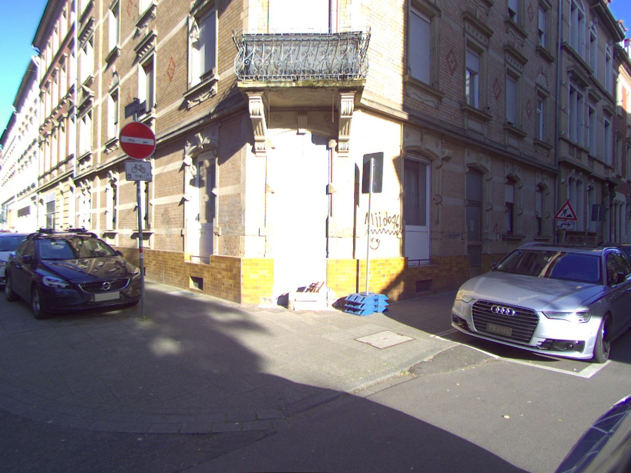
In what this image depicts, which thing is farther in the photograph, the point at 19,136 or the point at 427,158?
the point at 19,136

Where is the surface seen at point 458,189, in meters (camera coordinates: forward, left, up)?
(10.82, -3.82, 1.22)

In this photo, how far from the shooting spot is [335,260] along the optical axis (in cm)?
792

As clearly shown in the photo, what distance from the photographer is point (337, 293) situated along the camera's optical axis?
788 cm

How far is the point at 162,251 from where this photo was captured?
35.9ft

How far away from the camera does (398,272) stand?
876cm

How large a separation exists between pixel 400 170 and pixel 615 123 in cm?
2139

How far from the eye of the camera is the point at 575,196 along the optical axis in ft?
59.2

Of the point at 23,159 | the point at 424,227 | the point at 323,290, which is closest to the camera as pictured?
the point at 323,290

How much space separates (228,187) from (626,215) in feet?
91.4

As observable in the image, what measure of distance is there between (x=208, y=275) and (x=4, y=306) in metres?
4.18

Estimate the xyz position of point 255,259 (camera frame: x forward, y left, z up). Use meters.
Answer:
(7.88, 1.22, -0.44)

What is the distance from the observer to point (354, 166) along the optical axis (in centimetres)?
799

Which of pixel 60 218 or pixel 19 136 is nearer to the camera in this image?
pixel 60 218

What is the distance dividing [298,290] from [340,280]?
85cm

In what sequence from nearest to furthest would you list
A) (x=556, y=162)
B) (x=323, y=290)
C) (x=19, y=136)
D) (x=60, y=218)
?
(x=323, y=290)
(x=556, y=162)
(x=60, y=218)
(x=19, y=136)

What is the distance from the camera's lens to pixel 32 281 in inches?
263

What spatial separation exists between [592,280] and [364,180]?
3860 mm

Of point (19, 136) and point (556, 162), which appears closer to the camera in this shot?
point (556, 162)

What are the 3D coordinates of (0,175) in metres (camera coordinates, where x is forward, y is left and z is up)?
(54.81, 46.79, 8.75)

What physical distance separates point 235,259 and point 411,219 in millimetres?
4660

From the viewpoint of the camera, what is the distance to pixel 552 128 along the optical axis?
16.0 metres

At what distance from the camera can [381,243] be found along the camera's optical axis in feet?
27.9
